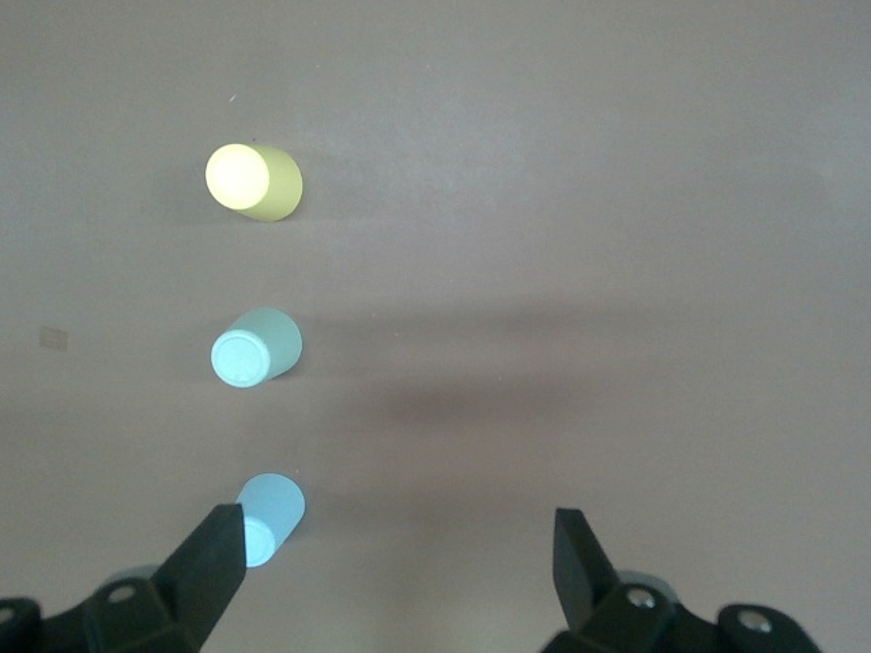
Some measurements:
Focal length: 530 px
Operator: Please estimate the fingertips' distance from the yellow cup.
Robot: 15.3 inches
